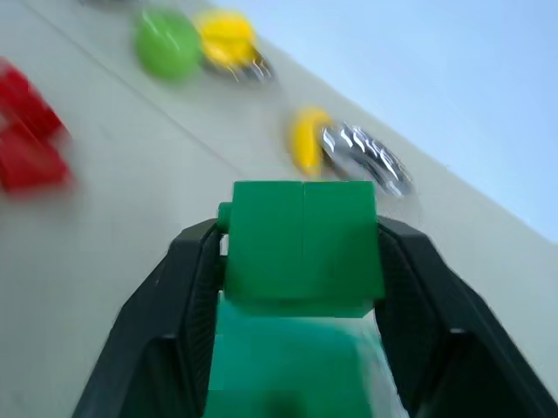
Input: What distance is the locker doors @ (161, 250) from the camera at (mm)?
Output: No locker doors in view
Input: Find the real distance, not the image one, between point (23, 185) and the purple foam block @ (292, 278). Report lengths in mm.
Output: Not in view
Input: At which pixel can you see a green block, and how far away, in mm?
Output: (301, 245), 87 mm
